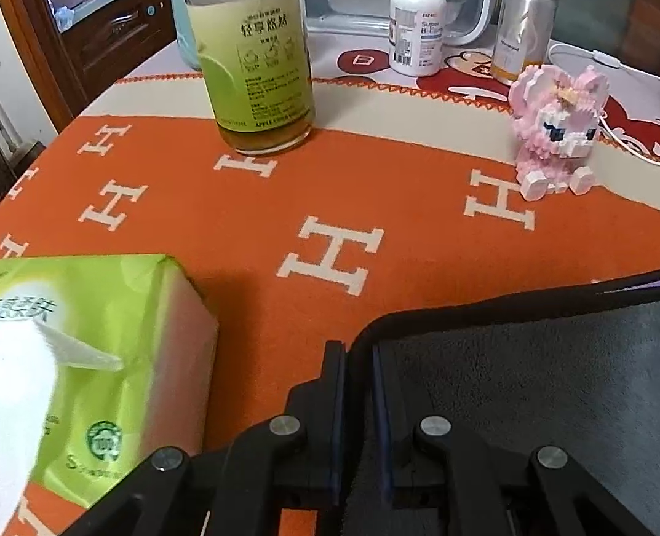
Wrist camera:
Estimate the true distance between point (160,431) and point (489,132). [centimeters] Round it. Answer: 28 cm
Estimate the true distance between point (413,203) and point (421,248). [centimeters] Round it. Answer: 3 cm
Estimate the true distance between point (47,426) and point (499,402). [centimeters] Round it. Answer: 17 cm
What is the depth value of point (421,248), in centimeters? Round it. Answer: 21 cm
Order point (499,402) and point (103,405) by distance to the camera: which is closest? Answer: point (103,405)
Find the difference in distance from the camera, point (413,203) versus point (160,431). [centimeters] Round it. Answer: 11 cm
Between point (47,426) and point (489,132), how much farther out is the latter, in centimeters? Round it. Answer: 17 cm
